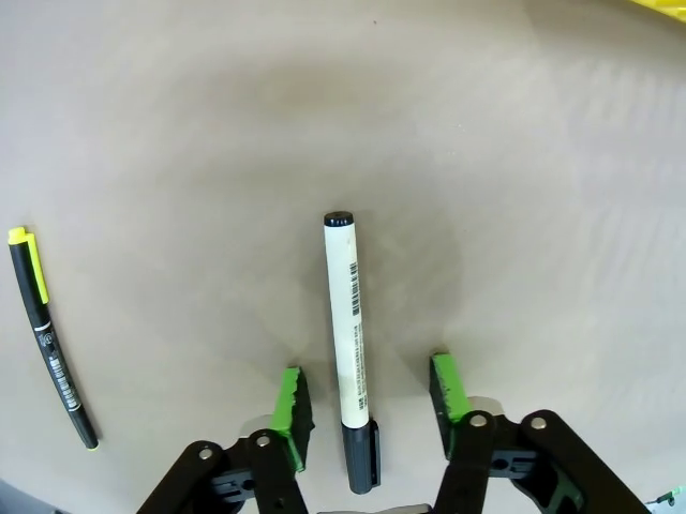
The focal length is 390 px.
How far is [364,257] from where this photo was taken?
0.135 metres

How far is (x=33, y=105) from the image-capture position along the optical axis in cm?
11.4

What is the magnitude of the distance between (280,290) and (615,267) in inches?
5.35

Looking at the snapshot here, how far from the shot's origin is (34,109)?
11.5 cm

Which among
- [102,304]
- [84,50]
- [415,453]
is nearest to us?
[84,50]

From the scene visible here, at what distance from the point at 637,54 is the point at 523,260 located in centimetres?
9.5

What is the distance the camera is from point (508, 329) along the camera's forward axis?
0.474 ft

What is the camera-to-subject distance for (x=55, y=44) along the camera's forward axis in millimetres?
105

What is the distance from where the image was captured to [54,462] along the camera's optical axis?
201 millimetres

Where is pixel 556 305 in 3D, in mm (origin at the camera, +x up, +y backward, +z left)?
(-18, -140, -86)

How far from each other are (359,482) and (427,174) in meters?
0.143

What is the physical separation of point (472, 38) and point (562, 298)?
0.104 metres

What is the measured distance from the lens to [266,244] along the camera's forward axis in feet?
0.440

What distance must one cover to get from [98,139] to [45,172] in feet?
0.109

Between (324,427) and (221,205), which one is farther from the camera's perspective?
(324,427)

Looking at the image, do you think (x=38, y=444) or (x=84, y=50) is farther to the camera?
(x=38, y=444)

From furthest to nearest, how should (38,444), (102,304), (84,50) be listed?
(38,444) → (102,304) → (84,50)

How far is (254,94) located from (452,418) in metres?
0.116

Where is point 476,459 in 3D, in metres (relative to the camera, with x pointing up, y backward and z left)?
(-0.048, -0.081, -0.032)

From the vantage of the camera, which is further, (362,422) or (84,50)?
(362,422)

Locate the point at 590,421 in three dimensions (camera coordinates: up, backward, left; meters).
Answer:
(-0.086, -0.166, -0.133)

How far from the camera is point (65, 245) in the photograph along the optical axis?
137mm

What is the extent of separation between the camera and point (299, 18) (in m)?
0.105
